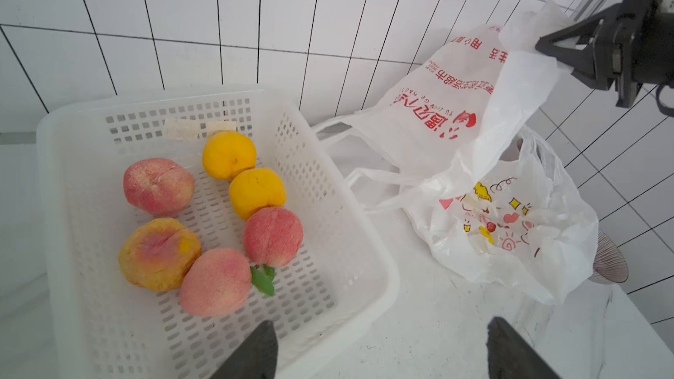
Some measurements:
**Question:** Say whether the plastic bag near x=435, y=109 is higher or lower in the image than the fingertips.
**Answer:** higher

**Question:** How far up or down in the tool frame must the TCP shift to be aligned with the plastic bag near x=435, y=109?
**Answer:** down: 5.0cm

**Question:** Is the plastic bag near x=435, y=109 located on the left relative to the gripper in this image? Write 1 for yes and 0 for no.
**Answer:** 0

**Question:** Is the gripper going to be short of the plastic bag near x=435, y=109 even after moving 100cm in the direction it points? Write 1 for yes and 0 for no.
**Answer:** 0

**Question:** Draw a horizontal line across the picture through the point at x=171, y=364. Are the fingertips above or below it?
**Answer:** above

